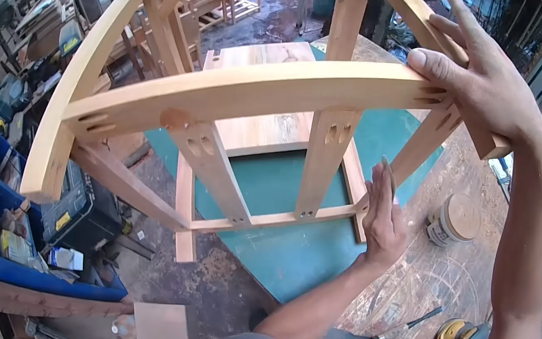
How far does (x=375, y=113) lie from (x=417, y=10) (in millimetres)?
435

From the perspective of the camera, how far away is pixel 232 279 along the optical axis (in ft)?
4.34

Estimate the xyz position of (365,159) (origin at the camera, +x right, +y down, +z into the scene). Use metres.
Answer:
(0.260, -0.029, 0.672)

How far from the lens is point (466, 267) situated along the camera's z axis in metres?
0.53

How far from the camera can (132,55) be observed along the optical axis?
6.569 feet

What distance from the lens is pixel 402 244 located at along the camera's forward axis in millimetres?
349

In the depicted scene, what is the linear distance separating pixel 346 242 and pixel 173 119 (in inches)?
19.37

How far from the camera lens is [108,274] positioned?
1.24 metres

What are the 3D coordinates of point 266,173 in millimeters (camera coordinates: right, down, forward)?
(-10, 10, 603)

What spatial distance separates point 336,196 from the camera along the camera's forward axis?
0.61m

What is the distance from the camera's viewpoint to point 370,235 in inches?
14.40

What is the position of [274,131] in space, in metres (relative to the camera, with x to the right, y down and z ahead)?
(0.007, -0.088, 0.595)

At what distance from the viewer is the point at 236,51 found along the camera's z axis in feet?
2.71

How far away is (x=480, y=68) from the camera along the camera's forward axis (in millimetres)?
142

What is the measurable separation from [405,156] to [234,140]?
374 millimetres

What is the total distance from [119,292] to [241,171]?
1245 mm

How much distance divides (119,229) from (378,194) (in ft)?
3.84

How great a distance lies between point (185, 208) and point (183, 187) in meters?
0.05
